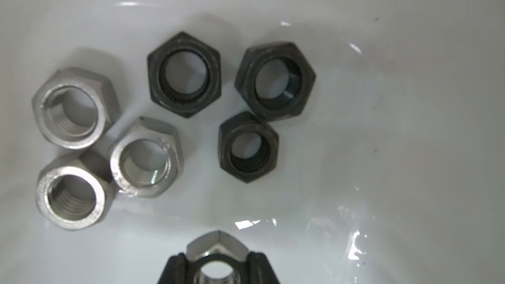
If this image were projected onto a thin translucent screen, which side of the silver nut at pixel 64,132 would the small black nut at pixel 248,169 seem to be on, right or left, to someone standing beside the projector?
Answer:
Right.
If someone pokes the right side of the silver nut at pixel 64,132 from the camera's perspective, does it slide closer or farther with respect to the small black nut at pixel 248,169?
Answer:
Farther.
